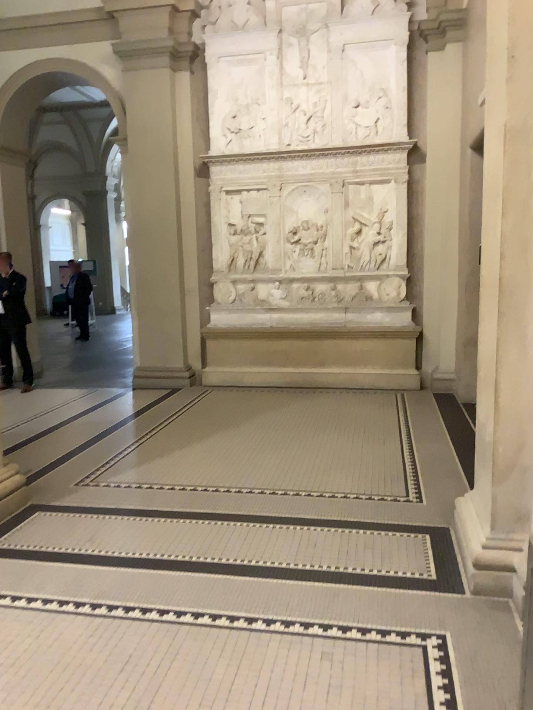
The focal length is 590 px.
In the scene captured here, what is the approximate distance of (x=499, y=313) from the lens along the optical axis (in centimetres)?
278

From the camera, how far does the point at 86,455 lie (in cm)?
472

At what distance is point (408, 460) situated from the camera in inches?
177

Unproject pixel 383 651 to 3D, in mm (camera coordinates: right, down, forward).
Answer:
(454, 1175, 2316)

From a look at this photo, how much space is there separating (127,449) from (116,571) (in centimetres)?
194

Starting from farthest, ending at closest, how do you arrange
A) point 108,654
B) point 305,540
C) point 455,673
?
point 305,540 > point 108,654 > point 455,673

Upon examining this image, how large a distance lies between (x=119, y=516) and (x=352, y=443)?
2047mm

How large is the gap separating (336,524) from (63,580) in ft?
5.00

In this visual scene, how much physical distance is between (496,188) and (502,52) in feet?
1.81

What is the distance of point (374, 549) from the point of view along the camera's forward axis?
317 centimetres

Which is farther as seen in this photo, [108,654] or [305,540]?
[305,540]

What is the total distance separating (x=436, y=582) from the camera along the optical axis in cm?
282

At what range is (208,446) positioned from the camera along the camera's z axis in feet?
16.0

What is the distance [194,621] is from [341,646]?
25.2 inches

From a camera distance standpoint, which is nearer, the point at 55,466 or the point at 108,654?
the point at 108,654

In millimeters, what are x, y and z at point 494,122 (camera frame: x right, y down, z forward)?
(980, -1000, 2551)

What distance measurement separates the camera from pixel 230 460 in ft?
15.0

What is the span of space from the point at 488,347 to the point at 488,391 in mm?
216

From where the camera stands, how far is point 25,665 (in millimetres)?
2293

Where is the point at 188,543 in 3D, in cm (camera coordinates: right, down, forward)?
(-44, 106, 328)

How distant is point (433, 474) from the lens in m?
4.24

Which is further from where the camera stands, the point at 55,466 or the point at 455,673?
the point at 55,466

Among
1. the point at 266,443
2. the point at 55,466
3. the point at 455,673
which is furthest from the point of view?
the point at 266,443
